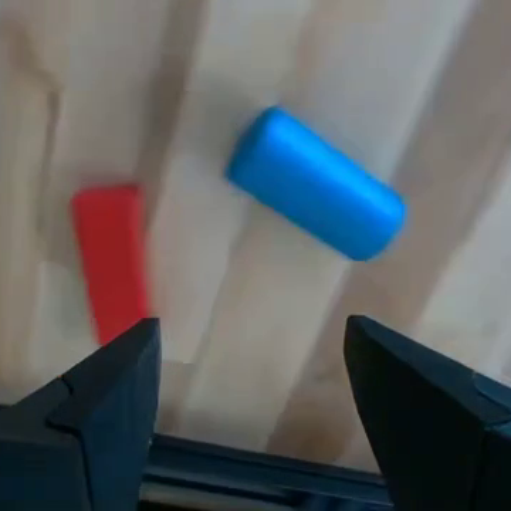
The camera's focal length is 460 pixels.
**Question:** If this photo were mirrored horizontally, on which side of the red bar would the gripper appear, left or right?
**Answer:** left

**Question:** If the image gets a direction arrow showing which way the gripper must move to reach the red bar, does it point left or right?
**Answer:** left

